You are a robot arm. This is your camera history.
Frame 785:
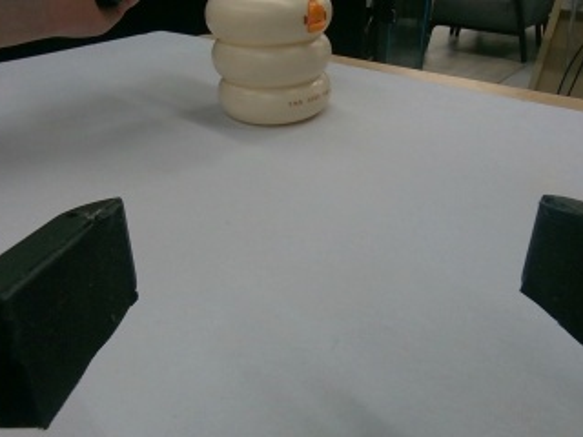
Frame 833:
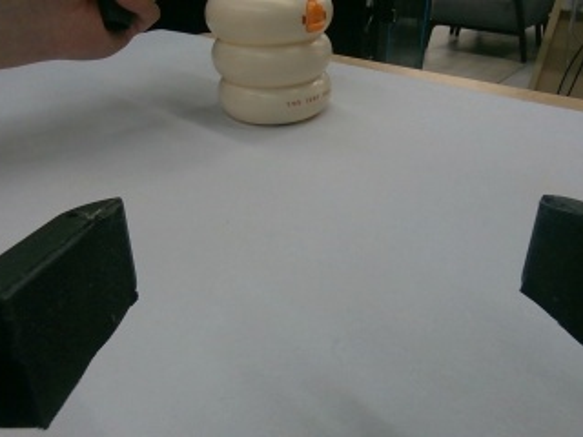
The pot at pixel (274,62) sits 0.307m from the camera.
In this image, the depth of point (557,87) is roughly 1.289m.
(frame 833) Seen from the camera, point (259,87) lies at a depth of 0.323m.
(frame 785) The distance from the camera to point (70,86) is 0.458m.
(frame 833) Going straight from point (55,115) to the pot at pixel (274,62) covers 0.228m.
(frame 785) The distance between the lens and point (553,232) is 0.082m.
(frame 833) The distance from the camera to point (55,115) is 0.383m.
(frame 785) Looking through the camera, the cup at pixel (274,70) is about 0.310m away.
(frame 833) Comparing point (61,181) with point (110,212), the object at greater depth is point (61,181).
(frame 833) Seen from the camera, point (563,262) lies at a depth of 0.080m.
